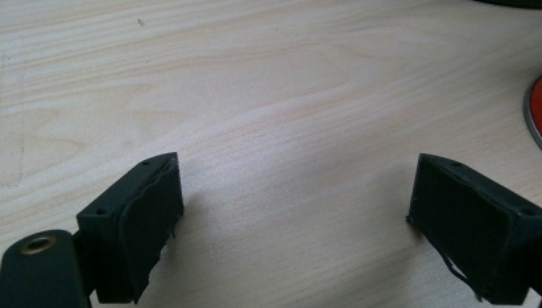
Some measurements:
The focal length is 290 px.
Straight-line distance, the surface at (355, 131) to the surface at (326, 101), in centimetres?
about 2.1 centimeters
From this vantage point, how far off is the surface at (326, 101), in centimetres?
about 14.2 centimeters
What's the distance to the surface at (44, 49) from the camera position, in centimetres?
about 15.4 centimeters
